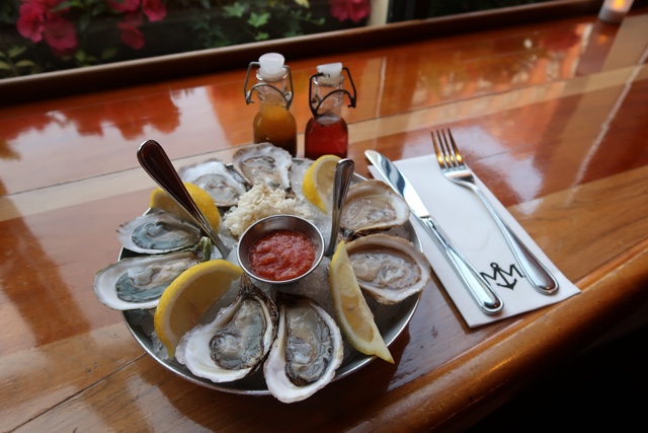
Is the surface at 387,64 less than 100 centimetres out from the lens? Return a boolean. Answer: True
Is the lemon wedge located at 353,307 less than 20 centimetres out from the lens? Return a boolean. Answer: False
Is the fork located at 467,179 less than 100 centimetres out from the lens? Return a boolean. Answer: True
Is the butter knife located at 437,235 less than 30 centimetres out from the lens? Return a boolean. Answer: False
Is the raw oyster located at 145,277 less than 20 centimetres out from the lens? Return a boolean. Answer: False
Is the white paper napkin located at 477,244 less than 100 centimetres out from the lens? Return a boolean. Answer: True
